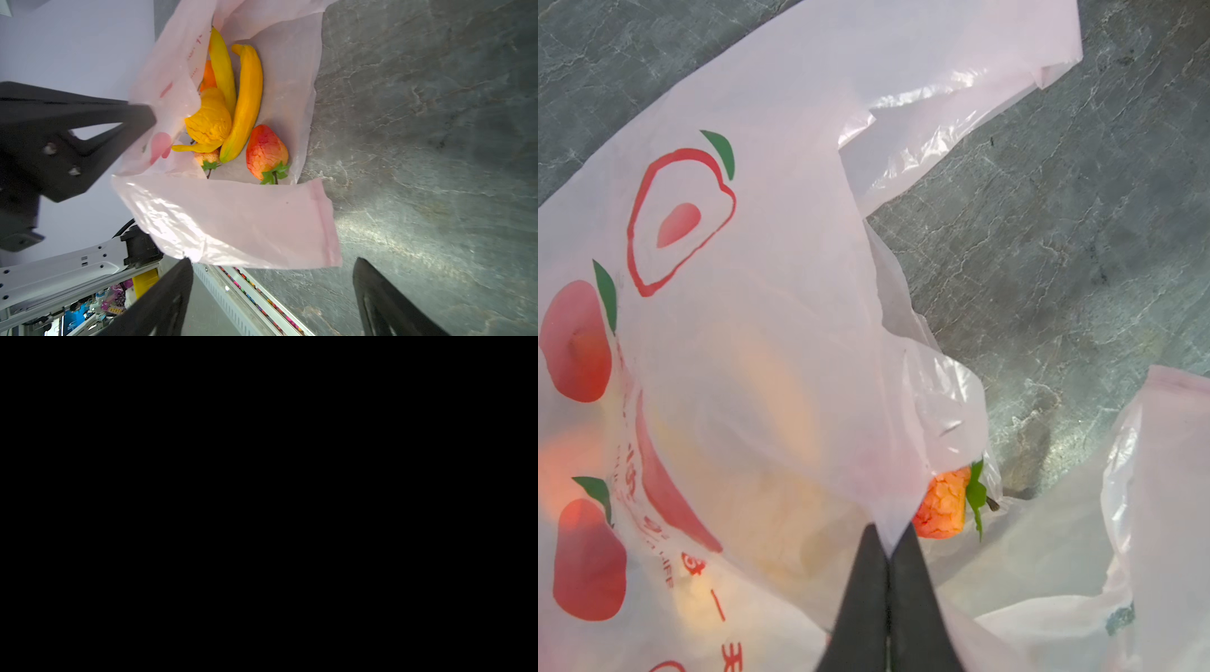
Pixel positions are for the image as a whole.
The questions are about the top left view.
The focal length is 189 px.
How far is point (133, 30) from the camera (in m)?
0.599
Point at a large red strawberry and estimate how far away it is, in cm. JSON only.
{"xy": [267, 151], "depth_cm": 22.7}
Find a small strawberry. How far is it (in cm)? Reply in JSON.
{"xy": [207, 159], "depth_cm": 33.1}
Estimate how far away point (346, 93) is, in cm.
19.6
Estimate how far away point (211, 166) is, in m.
0.341
